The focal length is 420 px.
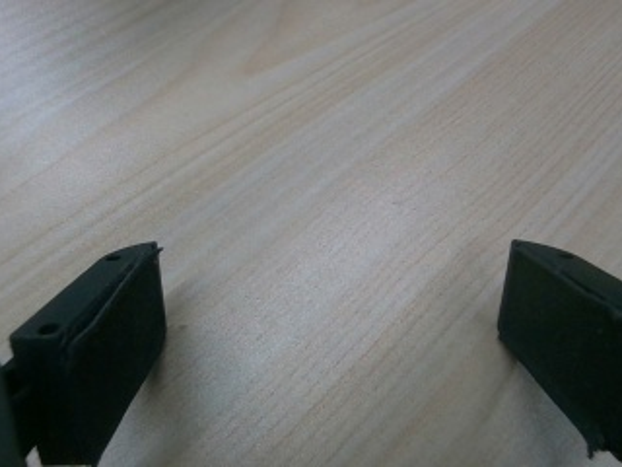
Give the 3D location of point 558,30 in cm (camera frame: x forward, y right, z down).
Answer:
(17.0, 9.9, -8.1)

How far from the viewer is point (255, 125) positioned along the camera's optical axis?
140mm

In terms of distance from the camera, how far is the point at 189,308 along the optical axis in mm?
109

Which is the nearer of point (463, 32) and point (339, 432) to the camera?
point (339, 432)

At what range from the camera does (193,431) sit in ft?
0.314

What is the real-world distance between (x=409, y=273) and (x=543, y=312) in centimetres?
4.2

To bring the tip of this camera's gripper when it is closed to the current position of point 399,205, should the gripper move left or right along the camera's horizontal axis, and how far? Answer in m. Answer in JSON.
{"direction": "right", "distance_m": 0.020}

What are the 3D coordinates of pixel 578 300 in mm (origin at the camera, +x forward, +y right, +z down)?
(69, 43, 11)

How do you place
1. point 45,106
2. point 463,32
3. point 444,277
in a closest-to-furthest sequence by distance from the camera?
1. point 444,277
2. point 45,106
3. point 463,32

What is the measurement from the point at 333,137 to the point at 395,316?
2.45 inches

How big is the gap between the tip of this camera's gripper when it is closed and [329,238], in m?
0.009

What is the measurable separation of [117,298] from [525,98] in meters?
0.148

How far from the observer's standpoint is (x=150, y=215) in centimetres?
12.2

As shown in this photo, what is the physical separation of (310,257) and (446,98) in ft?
0.259

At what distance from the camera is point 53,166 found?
13.0 cm

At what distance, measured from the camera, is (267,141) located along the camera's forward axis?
0.450ft

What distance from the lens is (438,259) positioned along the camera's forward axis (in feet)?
0.389

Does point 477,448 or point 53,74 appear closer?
point 477,448

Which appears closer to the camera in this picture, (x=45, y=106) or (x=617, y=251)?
(x=617, y=251)

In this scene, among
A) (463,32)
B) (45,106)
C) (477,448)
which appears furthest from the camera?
(463,32)

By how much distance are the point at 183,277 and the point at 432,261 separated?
0.069 m

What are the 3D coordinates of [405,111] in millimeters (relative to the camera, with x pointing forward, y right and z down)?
(146, 32, -42)

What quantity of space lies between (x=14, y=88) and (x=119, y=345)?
0.127 metres

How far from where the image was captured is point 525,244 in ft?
0.282

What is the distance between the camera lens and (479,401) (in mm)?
101

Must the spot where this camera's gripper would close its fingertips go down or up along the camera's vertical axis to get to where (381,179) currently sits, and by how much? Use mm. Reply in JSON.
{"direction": "up", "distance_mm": 24}

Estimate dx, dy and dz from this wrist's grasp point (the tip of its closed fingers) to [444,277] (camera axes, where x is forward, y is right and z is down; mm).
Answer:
(2, 30, 4)
